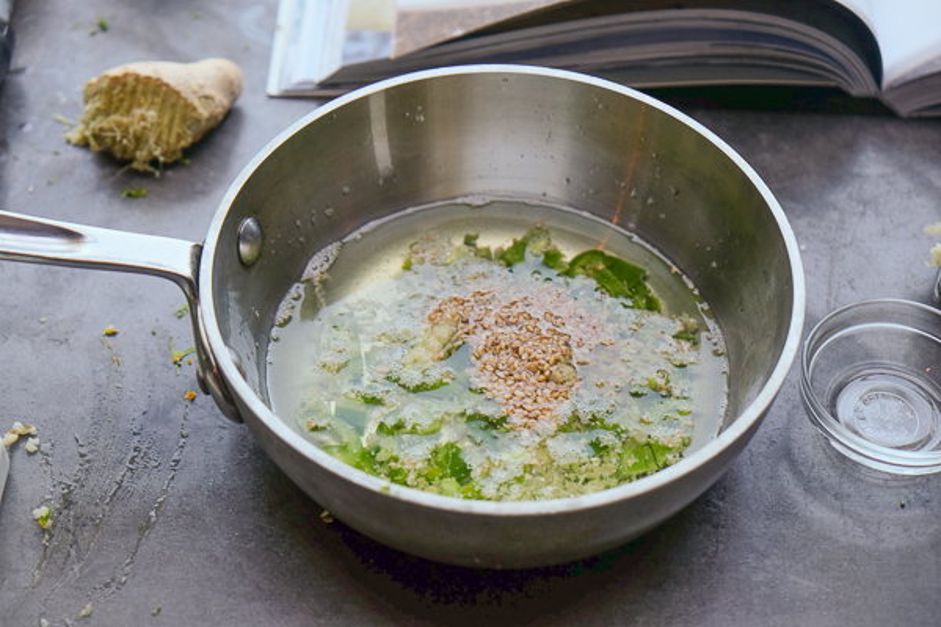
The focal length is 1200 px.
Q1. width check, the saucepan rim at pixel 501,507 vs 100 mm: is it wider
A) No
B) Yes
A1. B

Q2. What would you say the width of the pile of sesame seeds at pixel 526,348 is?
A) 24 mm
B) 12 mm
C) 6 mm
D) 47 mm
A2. D

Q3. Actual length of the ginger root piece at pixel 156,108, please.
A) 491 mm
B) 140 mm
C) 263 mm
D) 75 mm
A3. D

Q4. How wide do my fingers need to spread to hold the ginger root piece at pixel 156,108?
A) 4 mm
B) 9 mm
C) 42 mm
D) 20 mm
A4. C

